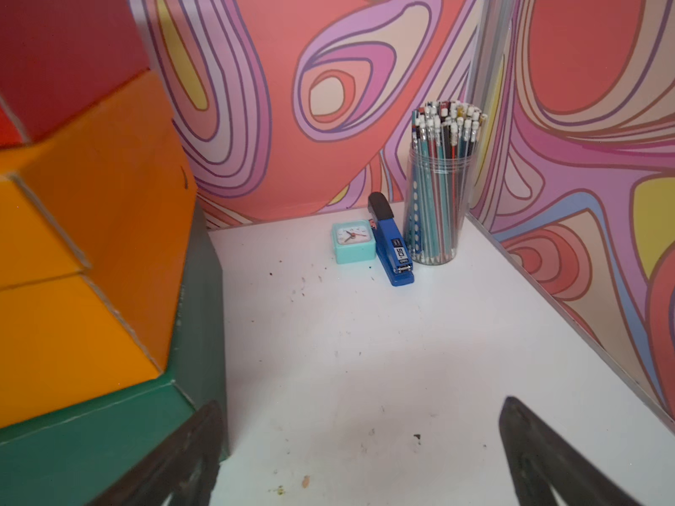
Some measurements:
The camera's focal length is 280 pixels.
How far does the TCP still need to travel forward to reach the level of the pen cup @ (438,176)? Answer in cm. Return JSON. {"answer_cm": 28.3}
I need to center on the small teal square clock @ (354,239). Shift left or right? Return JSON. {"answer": "left"}
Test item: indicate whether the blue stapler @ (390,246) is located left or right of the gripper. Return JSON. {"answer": "right"}
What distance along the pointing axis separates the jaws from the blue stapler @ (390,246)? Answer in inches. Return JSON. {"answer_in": 12.0}
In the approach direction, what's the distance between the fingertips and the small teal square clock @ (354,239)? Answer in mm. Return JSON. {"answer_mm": 333}
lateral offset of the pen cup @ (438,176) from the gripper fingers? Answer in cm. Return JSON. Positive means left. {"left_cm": -8.6}
